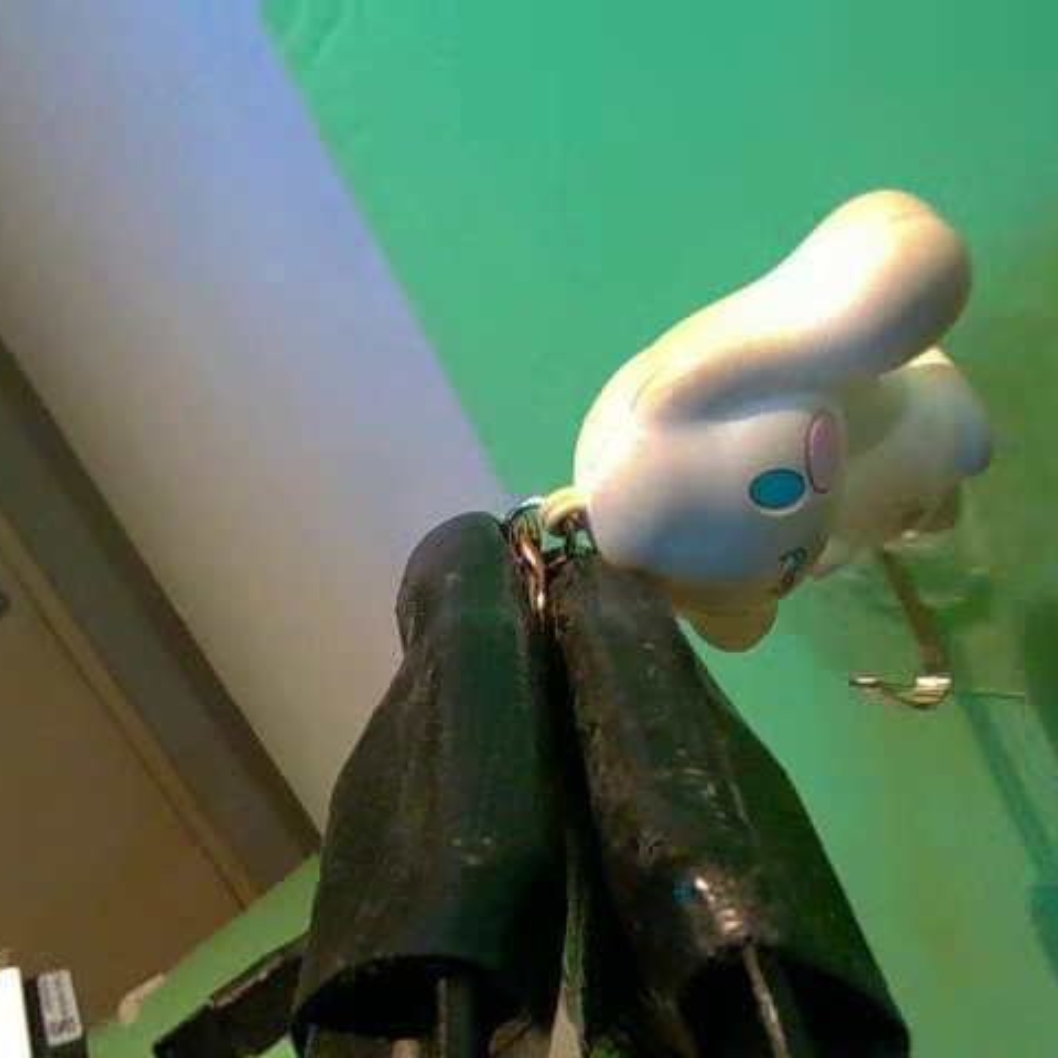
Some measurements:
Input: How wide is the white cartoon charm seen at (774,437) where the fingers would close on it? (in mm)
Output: Close to 38 millimeters.
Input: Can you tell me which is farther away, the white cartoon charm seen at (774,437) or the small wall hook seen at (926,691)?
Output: The small wall hook.
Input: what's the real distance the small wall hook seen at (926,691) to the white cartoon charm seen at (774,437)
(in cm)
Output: About 6.4 centimeters.
